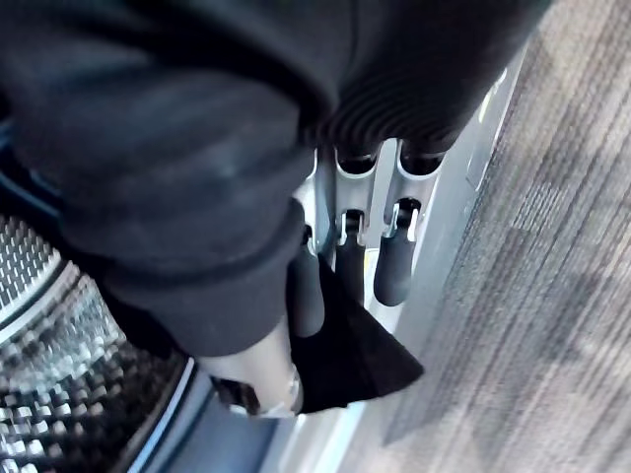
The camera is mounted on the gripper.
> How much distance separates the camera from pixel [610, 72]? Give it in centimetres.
25.7cm.
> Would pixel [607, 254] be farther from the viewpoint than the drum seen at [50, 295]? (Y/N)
Y.
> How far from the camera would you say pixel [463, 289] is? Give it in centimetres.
34.1cm.
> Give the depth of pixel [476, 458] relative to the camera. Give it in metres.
0.356m.
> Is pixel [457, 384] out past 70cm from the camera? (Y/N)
N.
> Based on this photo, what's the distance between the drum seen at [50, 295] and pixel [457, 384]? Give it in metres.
0.403m.
